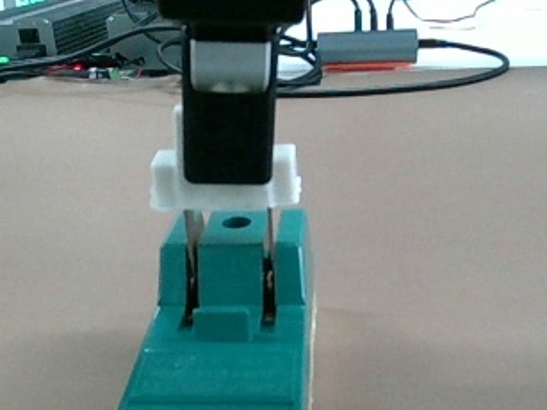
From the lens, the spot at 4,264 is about 30cm away.
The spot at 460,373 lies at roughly 21cm from the camera.
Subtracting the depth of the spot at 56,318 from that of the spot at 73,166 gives 17cm.
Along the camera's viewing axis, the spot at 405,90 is 55cm out.
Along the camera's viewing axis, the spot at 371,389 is 21cm out.
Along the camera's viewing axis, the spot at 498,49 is 73cm out.
